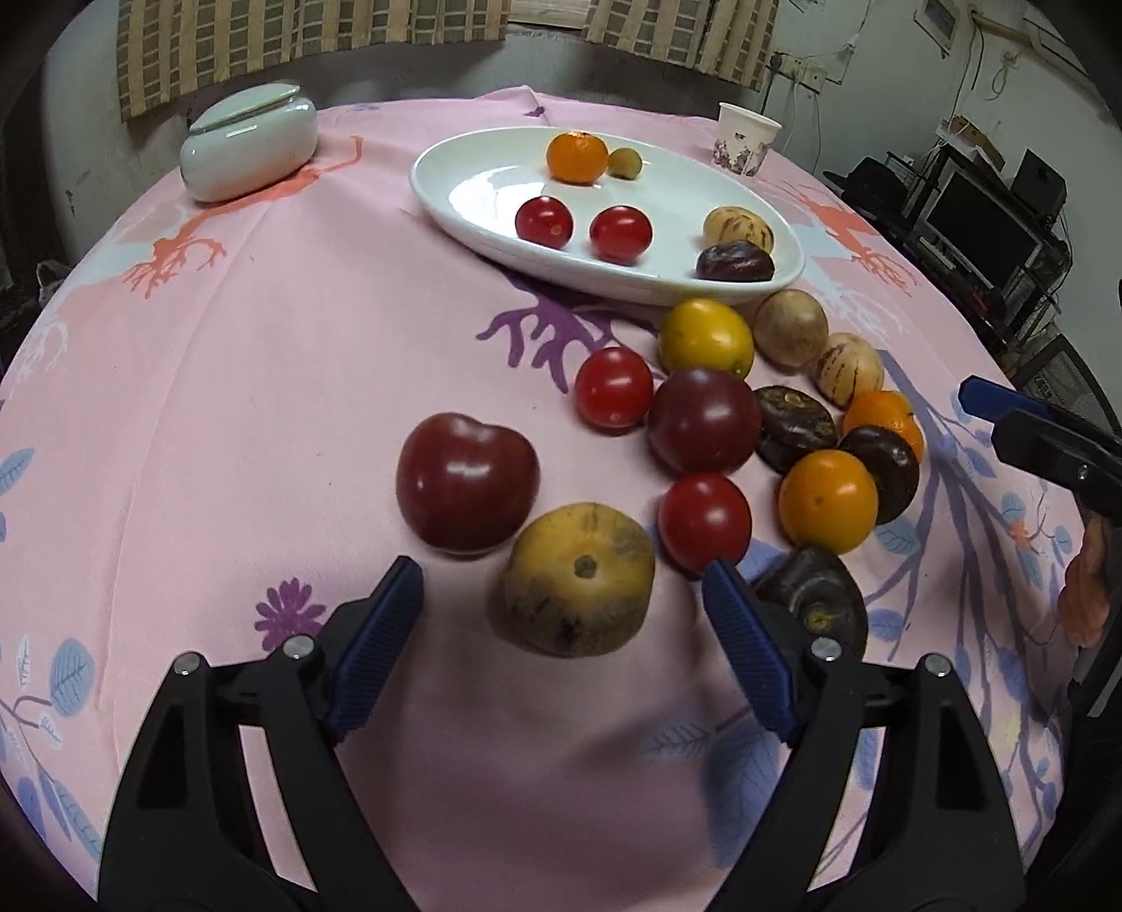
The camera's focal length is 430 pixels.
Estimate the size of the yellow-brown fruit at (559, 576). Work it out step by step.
Real size ≈ 3.7 cm
Endpoints: (506, 566), (650, 594)
Size in the image = √((650 − 506)² + (594 − 566)²) = 147 px
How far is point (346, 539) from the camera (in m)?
0.119
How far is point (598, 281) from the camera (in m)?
0.170
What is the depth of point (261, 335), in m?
0.157
